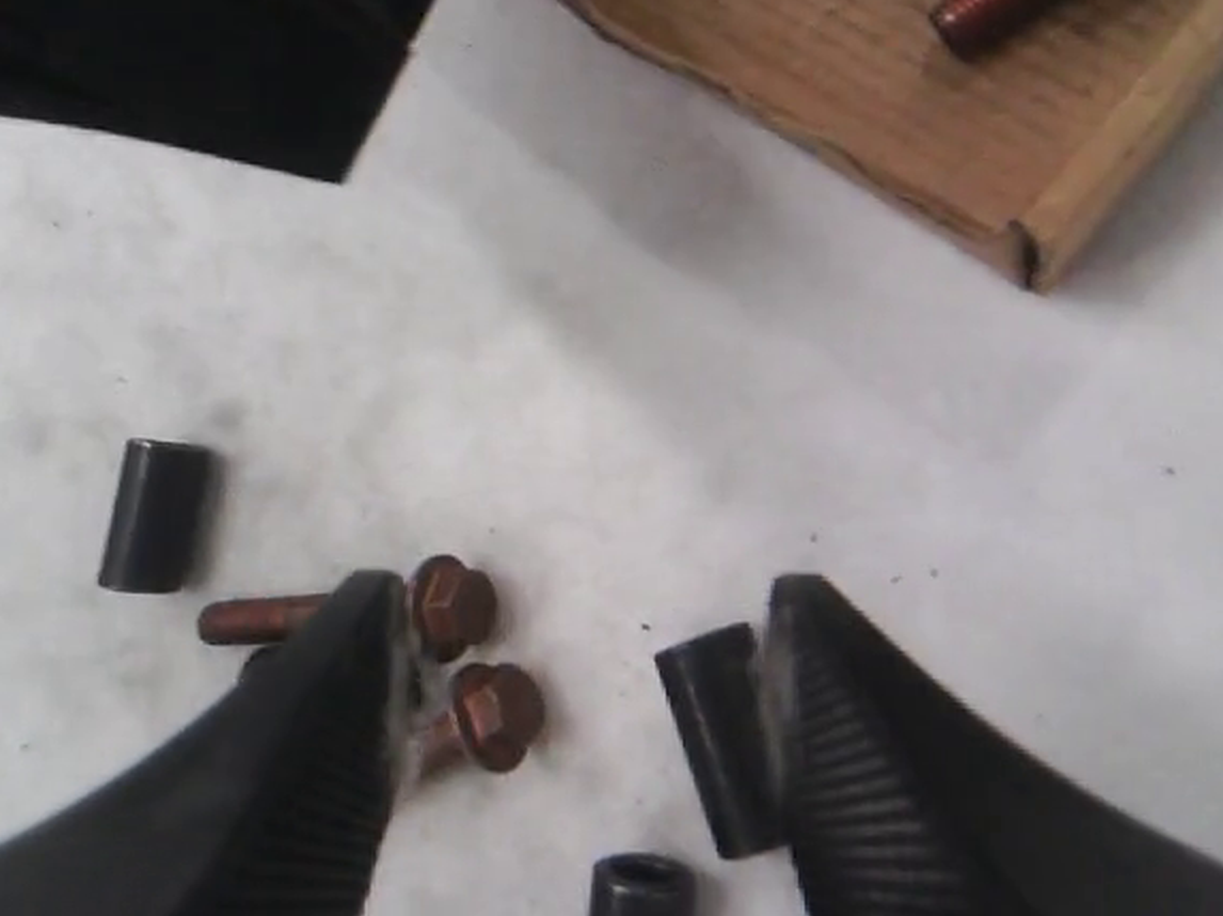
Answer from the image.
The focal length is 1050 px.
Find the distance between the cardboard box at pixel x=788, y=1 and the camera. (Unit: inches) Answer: About 8.0 in from the camera.
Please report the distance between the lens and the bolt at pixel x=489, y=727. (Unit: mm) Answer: Estimated at 191 mm.
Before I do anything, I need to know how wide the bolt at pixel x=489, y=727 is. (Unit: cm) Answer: Roughly 2.0 cm.
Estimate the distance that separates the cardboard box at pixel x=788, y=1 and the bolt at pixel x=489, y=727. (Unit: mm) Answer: Around 148 mm.
